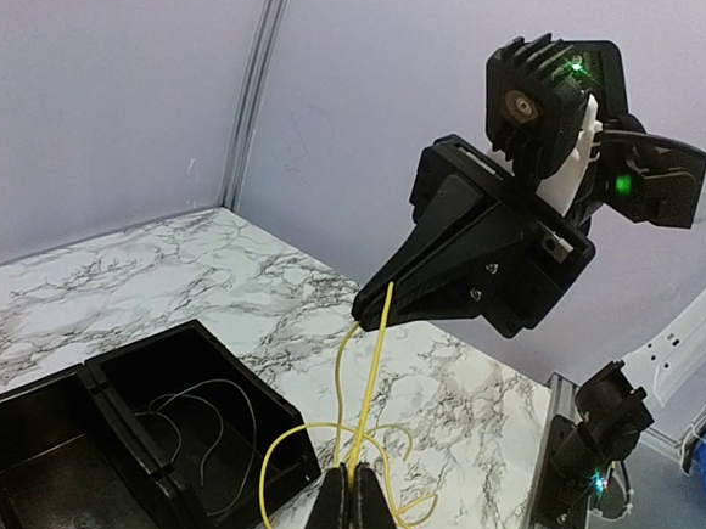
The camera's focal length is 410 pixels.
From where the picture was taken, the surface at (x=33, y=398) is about 23.6 cm away.
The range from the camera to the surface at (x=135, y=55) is 51.2 cm.
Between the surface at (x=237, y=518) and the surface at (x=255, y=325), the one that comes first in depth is the surface at (x=237, y=518).
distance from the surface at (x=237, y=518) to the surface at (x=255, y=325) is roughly 28.9 cm
